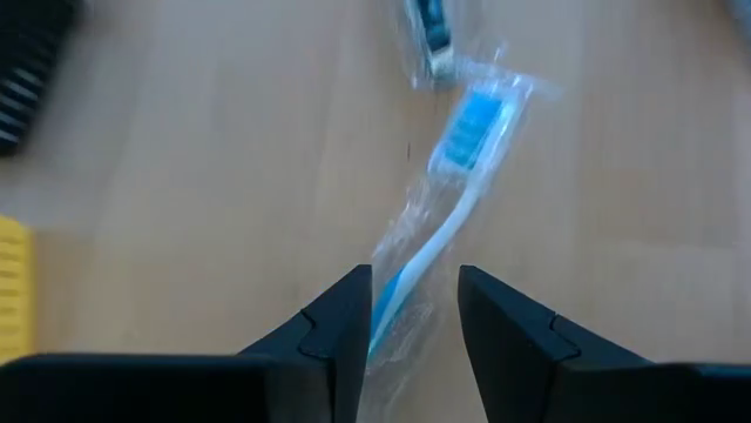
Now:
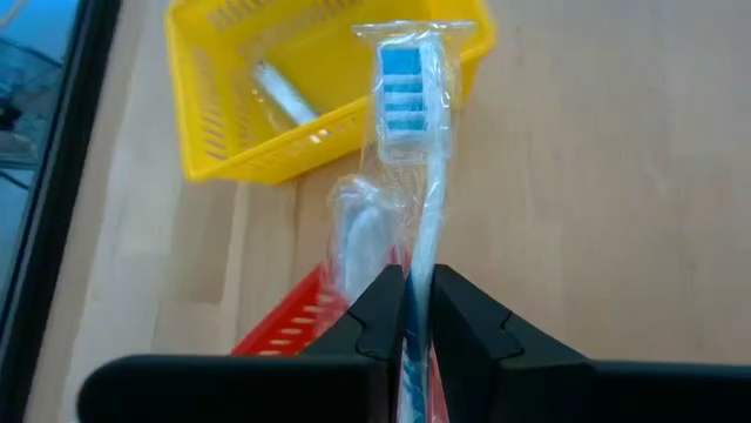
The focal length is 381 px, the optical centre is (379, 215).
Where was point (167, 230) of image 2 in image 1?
out of view
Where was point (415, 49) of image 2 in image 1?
moved
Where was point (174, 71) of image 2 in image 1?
out of view
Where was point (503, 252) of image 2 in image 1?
out of view
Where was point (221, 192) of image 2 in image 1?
out of view
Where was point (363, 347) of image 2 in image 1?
on the gripper
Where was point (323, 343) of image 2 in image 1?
on the gripper
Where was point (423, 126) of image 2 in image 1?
moved
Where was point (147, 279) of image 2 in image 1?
out of view
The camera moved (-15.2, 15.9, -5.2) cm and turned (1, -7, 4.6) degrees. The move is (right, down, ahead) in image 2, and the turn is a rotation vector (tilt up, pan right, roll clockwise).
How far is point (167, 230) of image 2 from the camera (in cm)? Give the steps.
Same point in image 1: out of view, so can't triangulate
Depth ≈ 24.6 cm
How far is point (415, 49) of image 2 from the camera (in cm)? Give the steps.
Same point in image 1: it moved, so can't triangulate
Depth ≈ 10.1 cm
